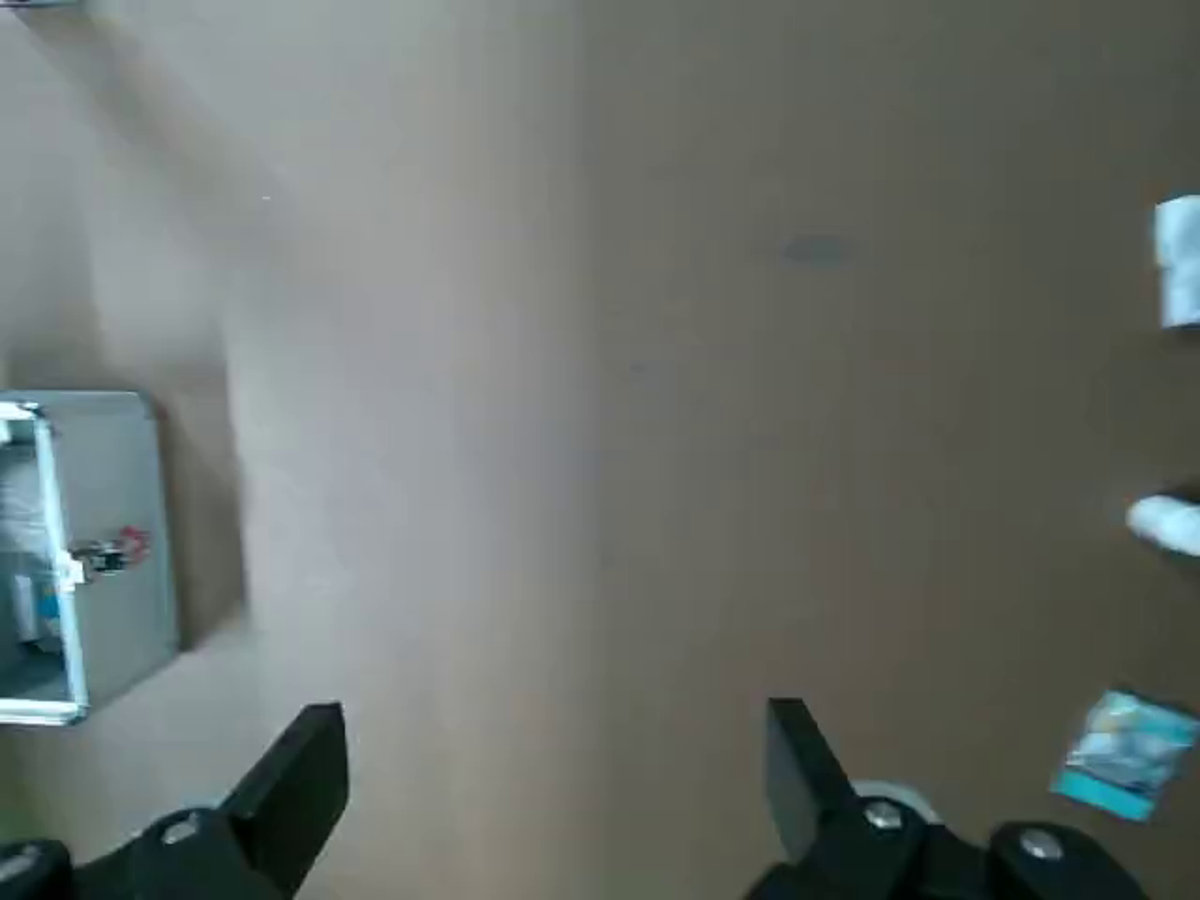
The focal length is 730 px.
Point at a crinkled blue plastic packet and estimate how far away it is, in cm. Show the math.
Pixel: (1127, 754)
Edges: (1101, 807), (1154, 703)
Size in pixels = √((1154 − 1101)² + (807 − 703)²) = 117 px
Actual size ≈ 9.9 cm
Distance from the camera = focal length × actual size ÷ size in pixels = 730 × 9.9 ÷ 117 = 61.8 cm
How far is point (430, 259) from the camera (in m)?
0.59
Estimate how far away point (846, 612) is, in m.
0.60
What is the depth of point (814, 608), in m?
0.60
